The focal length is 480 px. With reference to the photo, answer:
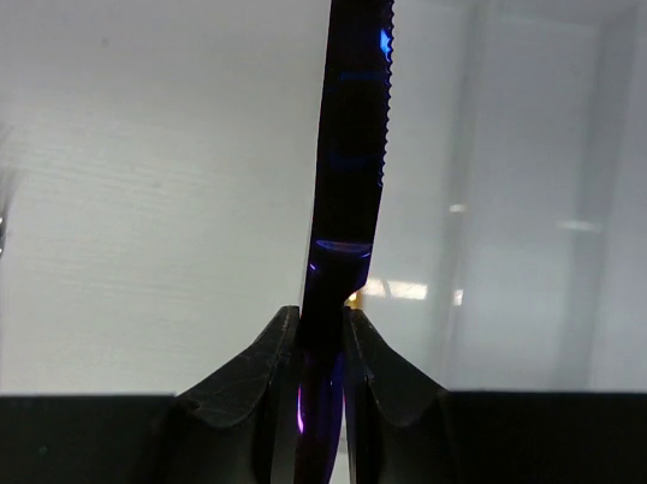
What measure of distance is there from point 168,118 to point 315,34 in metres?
0.101

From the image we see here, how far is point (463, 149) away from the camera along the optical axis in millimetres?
281

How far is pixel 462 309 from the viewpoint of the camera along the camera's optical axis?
28.0 cm

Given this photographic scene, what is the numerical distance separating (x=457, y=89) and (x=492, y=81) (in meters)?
0.021

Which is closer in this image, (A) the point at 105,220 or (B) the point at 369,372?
(B) the point at 369,372

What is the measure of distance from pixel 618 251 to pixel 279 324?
0.246m

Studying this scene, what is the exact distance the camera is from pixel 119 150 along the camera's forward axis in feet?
0.931

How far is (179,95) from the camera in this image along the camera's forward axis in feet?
0.933

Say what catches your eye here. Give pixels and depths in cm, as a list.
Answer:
- tray [517, 205]: 28.1 cm

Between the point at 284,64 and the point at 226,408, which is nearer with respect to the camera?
the point at 226,408

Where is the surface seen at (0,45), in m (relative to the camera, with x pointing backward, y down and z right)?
(-0.283, -0.119, -0.194)

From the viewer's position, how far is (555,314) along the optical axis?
28.1 cm

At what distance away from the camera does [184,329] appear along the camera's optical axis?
28.3 cm

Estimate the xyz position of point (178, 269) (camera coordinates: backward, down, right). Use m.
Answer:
(-0.284, 0.017, -0.087)

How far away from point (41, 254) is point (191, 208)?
0.313ft

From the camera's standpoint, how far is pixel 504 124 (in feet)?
0.922

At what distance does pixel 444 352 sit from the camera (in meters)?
0.280
